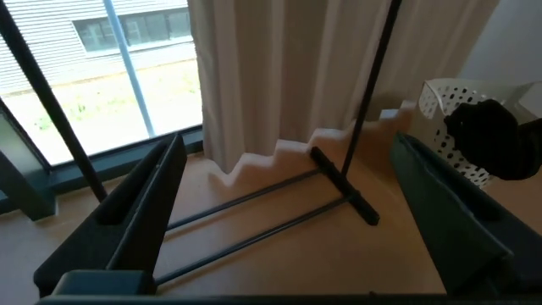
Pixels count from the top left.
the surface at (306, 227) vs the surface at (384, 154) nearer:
the surface at (306, 227)
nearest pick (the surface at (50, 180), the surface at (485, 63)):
the surface at (50, 180)
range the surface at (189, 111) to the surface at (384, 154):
0.89 m
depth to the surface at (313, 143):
1.30 m
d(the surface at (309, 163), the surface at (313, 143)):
0.14 m
